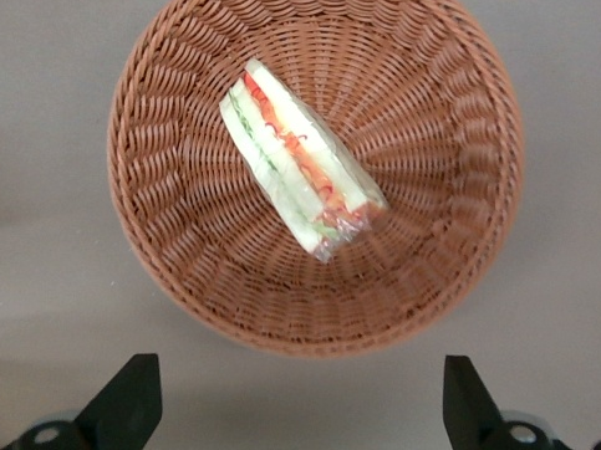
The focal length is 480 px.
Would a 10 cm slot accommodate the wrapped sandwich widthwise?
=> Yes
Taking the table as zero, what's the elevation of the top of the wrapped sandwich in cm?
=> 13.2 cm
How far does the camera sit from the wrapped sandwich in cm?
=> 27.8 cm
